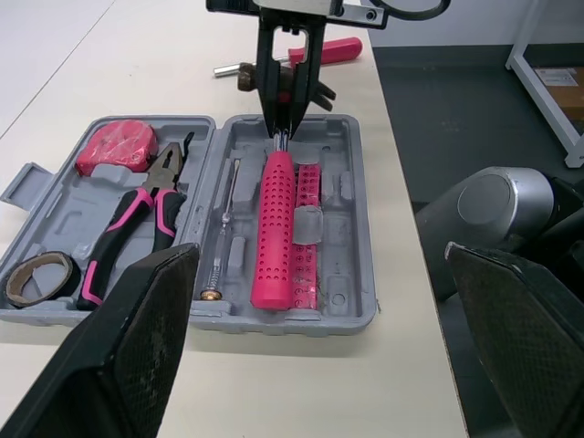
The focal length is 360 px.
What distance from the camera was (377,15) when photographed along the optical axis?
0.229 m

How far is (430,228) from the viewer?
0.418 m

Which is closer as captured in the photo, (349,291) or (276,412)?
(276,412)

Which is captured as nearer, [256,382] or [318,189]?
[256,382]

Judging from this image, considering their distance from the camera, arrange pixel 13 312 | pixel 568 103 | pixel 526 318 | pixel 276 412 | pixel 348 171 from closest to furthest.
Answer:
pixel 526 318, pixel 276 412, pixel 13 312, pixel 348 171, pixel 568 103

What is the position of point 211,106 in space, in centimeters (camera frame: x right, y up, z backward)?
(-8.7, 11.9, -37.6)

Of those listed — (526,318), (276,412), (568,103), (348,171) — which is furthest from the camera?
(568,103)

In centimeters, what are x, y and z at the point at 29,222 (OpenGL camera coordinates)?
(-19.7, -0.2, -26.4)

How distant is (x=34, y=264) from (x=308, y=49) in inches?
9.51

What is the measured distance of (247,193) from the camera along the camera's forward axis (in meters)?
0.275

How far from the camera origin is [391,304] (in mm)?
231

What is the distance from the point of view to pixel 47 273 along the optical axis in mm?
247

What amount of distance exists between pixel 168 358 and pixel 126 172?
26.3 centimetres

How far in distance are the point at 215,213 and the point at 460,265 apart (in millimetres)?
200

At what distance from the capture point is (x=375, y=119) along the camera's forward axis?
35.1 cm

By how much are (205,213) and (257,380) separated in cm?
11.9

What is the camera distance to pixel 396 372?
20.4cm

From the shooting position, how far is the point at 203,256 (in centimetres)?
24.2

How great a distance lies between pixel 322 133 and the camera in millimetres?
324

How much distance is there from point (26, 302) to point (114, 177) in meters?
0.113

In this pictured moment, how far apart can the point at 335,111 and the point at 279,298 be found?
0.228 meters

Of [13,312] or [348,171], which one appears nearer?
[13,312]

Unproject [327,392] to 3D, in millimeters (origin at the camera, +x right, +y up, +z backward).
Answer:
(18, -96, -198)
